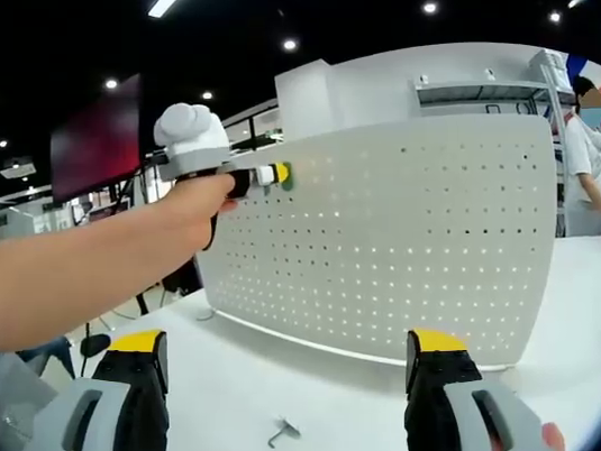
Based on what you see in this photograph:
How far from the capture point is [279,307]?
0.443 metres

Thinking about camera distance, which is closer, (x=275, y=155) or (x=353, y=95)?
(x=275, y=155)

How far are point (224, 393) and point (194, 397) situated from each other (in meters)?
0.052

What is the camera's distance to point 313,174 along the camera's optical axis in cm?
34.1

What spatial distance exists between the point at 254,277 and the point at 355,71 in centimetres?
292.6

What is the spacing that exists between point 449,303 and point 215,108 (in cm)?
476.3

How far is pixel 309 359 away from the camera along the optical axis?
0.381m

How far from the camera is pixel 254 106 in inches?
152.90

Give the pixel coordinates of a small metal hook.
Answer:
[283,432]

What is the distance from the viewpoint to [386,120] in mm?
2412

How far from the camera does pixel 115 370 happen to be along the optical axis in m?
0.060

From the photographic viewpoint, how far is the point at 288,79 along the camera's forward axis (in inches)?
103.73

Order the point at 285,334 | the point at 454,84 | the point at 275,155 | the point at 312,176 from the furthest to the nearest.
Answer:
the point at 454,84
the point at 285,334
the point at 275,155
the point at 312,176

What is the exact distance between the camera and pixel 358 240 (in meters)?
0.327

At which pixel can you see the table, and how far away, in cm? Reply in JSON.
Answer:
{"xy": [261, 378], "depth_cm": 34.0}

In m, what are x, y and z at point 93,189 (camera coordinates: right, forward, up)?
(-0.747, 0.612, 0.133)

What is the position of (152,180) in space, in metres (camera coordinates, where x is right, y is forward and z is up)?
(-3.611, 4.926, 1.119)

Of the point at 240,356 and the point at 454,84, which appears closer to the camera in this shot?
the point at 240,356

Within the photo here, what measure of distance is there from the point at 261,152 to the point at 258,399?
0.403 meters
